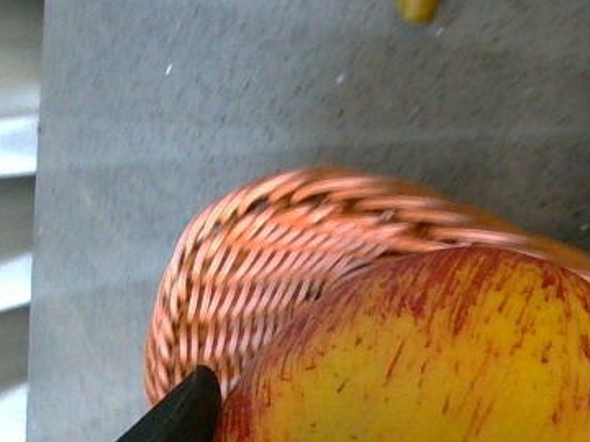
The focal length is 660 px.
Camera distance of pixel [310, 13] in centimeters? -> 29.2 cm.
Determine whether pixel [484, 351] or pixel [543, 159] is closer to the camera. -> Pixel [484, 351].
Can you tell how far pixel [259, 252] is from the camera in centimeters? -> 25.8 cm.
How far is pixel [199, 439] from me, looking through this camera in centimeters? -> 8.7 cm.
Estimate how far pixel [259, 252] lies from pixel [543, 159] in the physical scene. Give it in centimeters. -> 11.2 cm.
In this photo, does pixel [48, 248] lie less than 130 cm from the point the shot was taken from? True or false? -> True.
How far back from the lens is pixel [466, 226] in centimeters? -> 16.0 cm.
